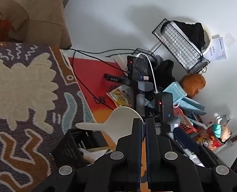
How far does the black crate located at (72,144) lie from the point of view of this shot?
Answer: 0.256 meters, roughly.
Depth estimate for the patterned rug located at (6,97), please.
Answer: Roughly 0.335 meters from the viewpoint.
How far back from the lens is the surface at (15,158)?
Answer: The depth is 0.273 meters.
The surface at (133,68) vs the surface at (130,39), which is nearer the lens?
Answer: Looks like the surface at (133,68).
I want to know how far the surface at (82,8) is from the camera.
Answer: Estimated at 1.327 meters.
the camera and the surface at (98,98) more than 1 meter apart? Return a boolean.
Answer: false
